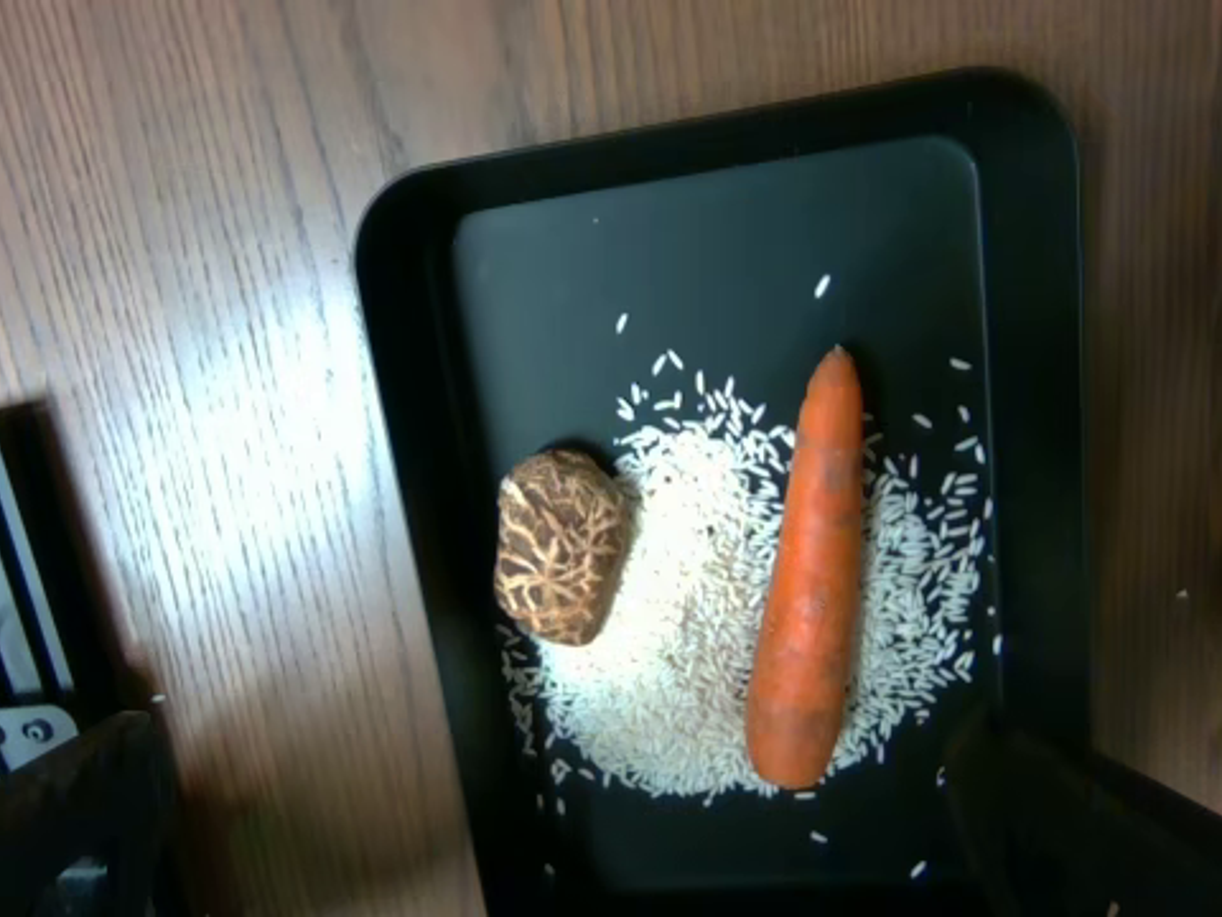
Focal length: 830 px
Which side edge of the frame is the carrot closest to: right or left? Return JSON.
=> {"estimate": "right"}
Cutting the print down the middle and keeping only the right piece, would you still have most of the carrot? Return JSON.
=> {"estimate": "yes"}
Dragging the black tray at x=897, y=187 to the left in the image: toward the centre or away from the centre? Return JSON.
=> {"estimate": "toward the centre"}
